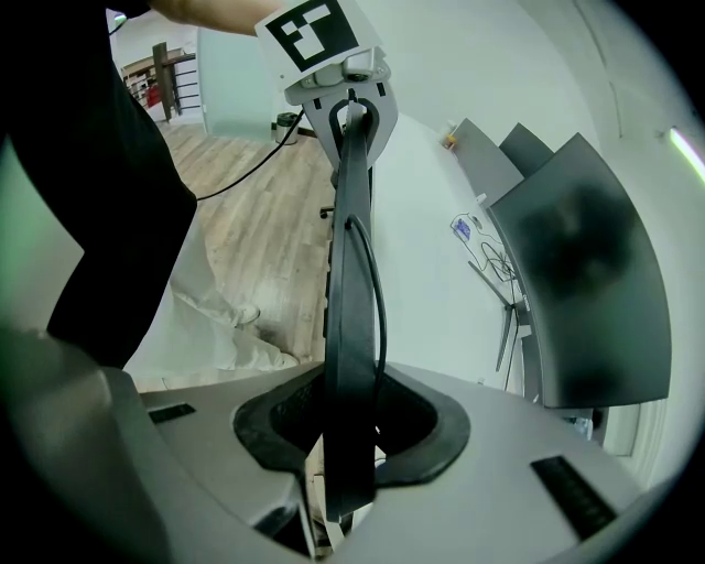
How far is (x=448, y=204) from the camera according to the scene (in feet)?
1.803

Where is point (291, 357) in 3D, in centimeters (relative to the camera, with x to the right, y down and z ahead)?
(-35.4, 43.7, 85.5)

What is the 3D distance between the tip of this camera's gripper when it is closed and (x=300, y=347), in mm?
929

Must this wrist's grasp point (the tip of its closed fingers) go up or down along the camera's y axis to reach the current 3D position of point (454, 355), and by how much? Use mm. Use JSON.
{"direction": "down", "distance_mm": 113}

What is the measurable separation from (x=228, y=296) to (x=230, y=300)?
0.026 meters

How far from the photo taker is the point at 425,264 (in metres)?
0.381

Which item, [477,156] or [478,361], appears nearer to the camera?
[478,361]

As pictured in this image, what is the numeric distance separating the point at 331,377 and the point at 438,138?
58.67 inches

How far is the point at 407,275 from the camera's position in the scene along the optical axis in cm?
34.7

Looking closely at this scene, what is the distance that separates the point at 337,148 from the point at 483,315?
1.687 feet

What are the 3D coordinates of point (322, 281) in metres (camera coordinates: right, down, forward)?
(-0.212, 0.009, 1.090)

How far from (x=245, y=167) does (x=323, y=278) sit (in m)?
1.318

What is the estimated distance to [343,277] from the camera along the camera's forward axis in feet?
0.324

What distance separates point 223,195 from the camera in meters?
1.052

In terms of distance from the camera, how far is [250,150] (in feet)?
4.281

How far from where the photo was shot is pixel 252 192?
1.150 meters

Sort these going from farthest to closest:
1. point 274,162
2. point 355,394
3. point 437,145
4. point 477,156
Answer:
point 274,162 → point 437,145 → point 477,156 → point 355,394

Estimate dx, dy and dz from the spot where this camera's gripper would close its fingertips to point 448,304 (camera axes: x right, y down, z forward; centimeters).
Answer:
(23.2, 0.5, 25.5)

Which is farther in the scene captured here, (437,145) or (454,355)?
(437,145)

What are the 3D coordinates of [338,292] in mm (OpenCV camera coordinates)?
(-9, 7, 96)

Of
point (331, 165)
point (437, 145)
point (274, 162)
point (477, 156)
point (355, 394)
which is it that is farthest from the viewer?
point (331, 165)

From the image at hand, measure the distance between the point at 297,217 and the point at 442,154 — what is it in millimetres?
1087

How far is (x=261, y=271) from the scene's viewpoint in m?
0.982

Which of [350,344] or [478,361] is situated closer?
[350,344]

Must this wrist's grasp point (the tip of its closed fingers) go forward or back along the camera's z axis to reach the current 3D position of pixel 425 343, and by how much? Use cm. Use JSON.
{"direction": "forward", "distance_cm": 19.6}

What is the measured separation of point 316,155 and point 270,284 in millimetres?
1504

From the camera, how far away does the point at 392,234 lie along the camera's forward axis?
1.245ft
